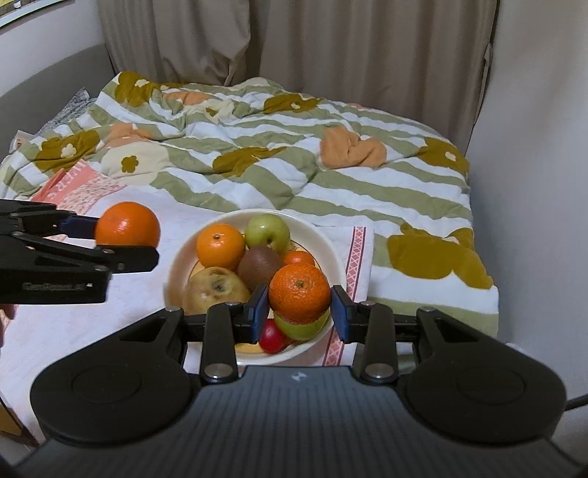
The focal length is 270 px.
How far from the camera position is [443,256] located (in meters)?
0.46

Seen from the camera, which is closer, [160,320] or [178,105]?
[160,320]

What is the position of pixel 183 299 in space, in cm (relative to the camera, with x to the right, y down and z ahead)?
(-11.1, 7.2, 24.6)

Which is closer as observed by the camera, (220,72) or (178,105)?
(178,105)

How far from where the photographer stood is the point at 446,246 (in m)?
0.48

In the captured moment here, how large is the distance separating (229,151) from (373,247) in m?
0.62

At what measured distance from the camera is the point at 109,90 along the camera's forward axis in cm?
95.1

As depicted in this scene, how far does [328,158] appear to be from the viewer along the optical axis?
799 mm

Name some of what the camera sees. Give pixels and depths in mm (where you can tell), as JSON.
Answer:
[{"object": "rumpled green-striped quilt", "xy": [294, 147], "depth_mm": 784}, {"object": "green apple", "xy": [301, 327]}, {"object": "small mandarin", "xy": [300, 298], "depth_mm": 130}, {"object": "red fruit", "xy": [272, 337], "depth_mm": 249}, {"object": "yellow pear", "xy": [215, 289], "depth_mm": 241}, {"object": "kiwi", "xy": [259, 265], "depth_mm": 275}]

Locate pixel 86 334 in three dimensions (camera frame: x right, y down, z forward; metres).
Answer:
(-0.263, 0.135, 0.248)

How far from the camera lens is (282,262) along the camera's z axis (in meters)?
0.29

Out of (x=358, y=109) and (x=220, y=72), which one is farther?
(x=220, y=72)

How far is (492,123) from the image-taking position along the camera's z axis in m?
0.82

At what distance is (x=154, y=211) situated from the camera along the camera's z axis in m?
0.40

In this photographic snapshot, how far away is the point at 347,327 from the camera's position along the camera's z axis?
9.9cm

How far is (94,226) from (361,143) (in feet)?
2.67

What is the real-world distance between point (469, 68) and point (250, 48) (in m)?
1.06

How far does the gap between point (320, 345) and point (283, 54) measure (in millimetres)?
1333
